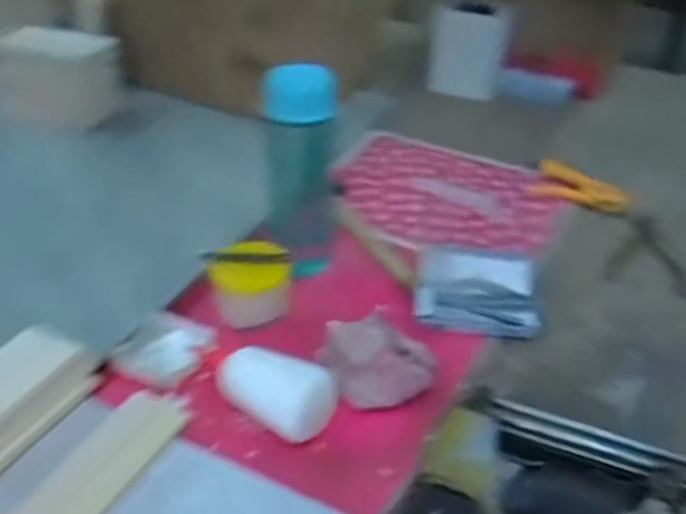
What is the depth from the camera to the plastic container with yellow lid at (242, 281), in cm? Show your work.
Opposite edges: (247, 240), (247, 328)
Physical size across the line of sight ~ 9.2 cm
Apparent size = 328 - 240 = 88 px
Focal length ~ 710 px
Depth = focal length * physical size / apparent size = 710 * 9.2 / 88 = 74.2 cm
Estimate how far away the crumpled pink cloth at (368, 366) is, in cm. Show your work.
Opposite edges: (316, 359), (435, 359)
Physical size across the line of sight ~ 11.5 cm
Apparent size = 435 - 316 = 119 px
Depth = focal length * physical size / apparent size = 710 * 11.5 / 119 = 68.6 cm
